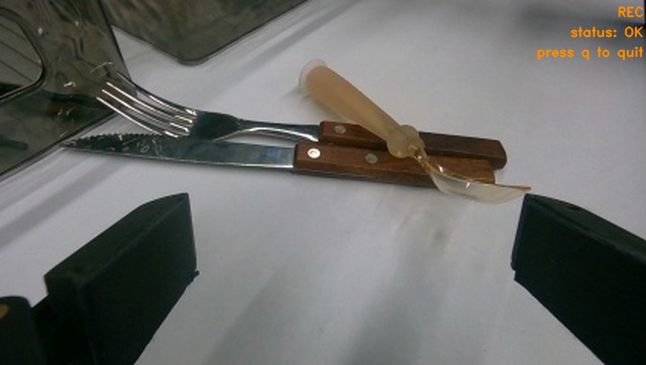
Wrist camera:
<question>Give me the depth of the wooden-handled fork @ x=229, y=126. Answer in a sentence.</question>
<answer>Looking through the camera, the wooden-handled fork @ x=229, y=126 is about 6.8 inches away.</answer>
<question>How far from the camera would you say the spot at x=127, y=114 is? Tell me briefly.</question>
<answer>The depth of the spot at x=127, y=114 is 6.6 inches.</answer>
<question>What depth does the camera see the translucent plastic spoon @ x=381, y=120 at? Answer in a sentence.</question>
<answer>The depth at the translucent plastic spoon @ x=381, y=120 is 6.3 inches.</answer>
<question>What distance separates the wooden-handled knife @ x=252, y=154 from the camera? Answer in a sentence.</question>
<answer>Seen from the camera, the wooden-handled knife @ x=252, y=154 lies at a depth of 6.3 inches.</answer>
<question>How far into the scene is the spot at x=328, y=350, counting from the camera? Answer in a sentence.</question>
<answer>The distance from the camera to the spot at x=328, y=350 is 4.5 inches.</answer>
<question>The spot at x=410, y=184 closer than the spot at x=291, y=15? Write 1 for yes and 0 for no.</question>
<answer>1</answer>
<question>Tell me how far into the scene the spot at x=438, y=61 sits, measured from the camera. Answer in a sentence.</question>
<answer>From the lens, the spot at x=438, y=61 is about 9.4 inches away.</answer>
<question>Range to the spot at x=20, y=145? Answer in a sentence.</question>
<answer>The picture puts the spot at x=20, y=145 at a depth of 5.6 inches.</answer>
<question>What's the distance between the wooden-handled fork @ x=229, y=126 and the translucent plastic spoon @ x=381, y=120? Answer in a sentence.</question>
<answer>A straight line from the wooden-handled fork @ x=229, y=126 to the translucent plastic spoon @ x=381, y=120 would be 3.1 inches long.</answer>
